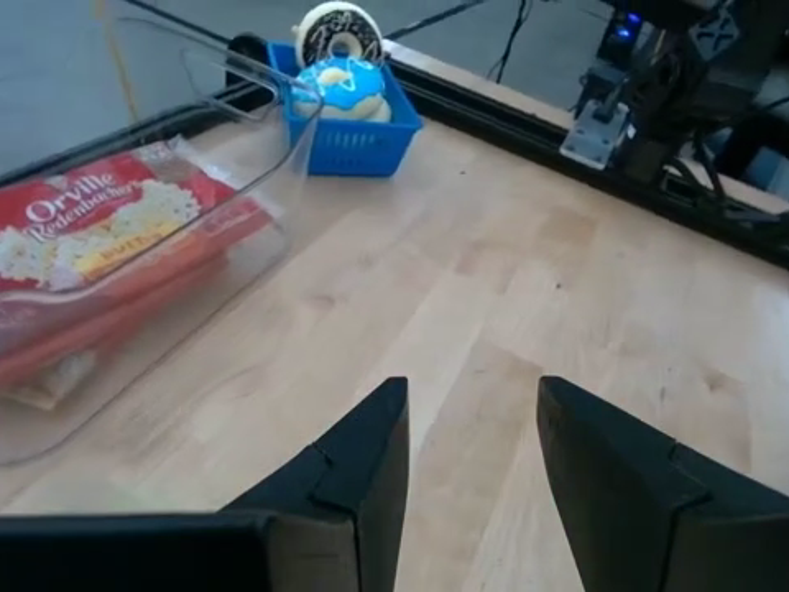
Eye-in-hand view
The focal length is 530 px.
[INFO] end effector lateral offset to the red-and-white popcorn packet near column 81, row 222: 19.6 cm to the left
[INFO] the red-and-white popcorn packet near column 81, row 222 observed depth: 28.8 cm
